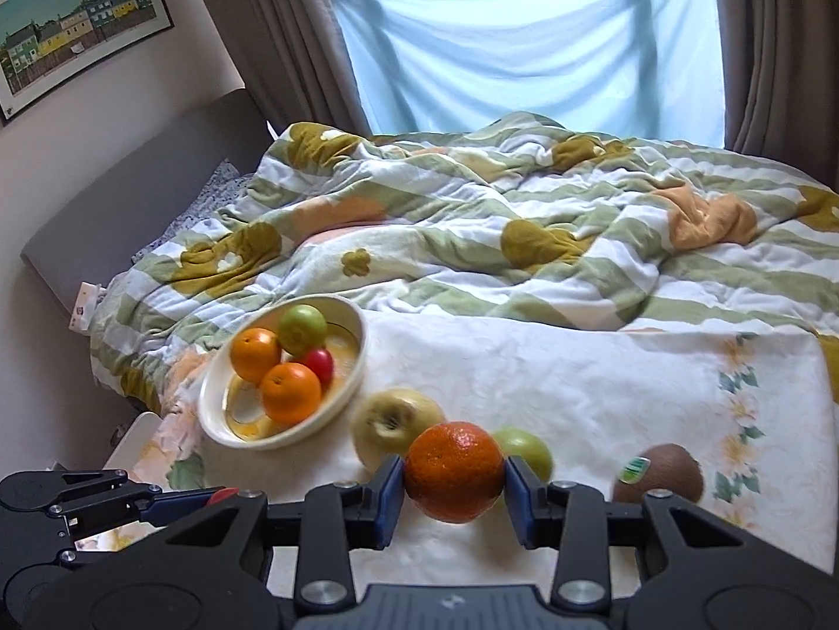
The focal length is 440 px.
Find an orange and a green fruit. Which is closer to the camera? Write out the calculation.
Orange: at (453, 471), depth ≈ 12.5 cm
Green fruit: at (516, 441), depth ≈ 27.4 cm
Comparison: 12.5 < 27.4
Answer: orange
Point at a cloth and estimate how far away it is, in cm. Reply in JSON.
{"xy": [601, 396], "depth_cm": 33.3}
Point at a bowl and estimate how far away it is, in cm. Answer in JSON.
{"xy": [222, 388], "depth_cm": 42.5}
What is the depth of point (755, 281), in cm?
61.0
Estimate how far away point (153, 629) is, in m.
0.040
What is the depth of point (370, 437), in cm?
29.5
